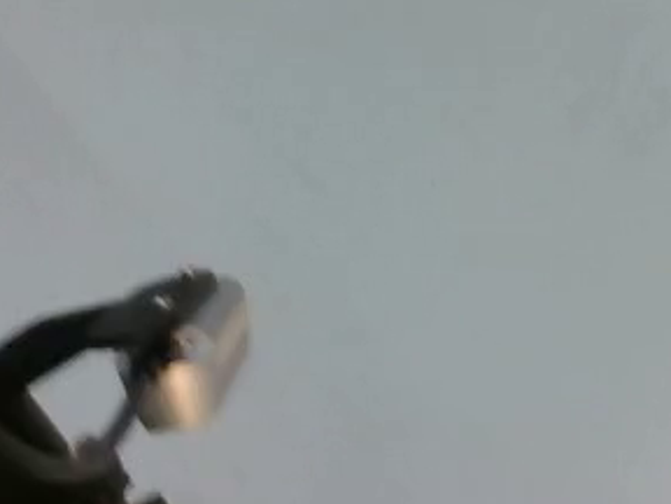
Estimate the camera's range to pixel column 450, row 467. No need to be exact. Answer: 33in
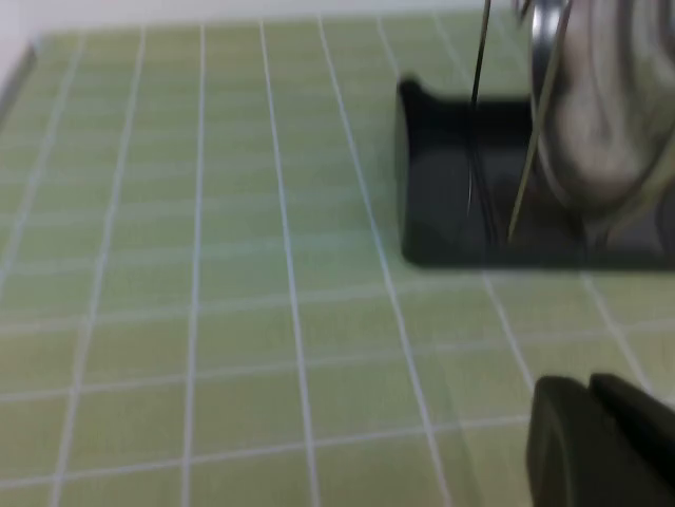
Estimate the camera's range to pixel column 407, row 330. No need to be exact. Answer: 12in
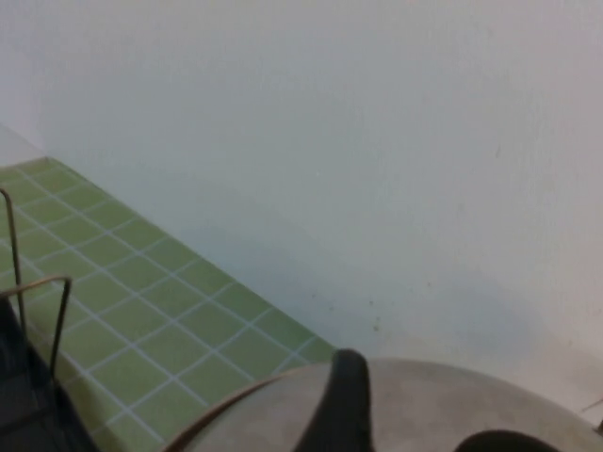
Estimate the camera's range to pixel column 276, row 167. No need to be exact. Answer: 17in
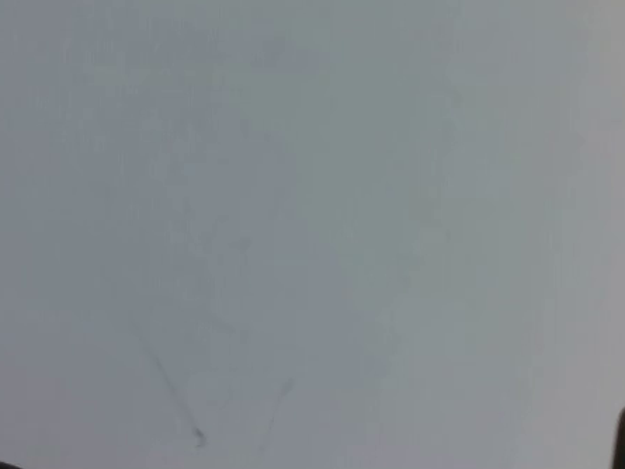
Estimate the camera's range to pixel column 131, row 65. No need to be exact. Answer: 19in
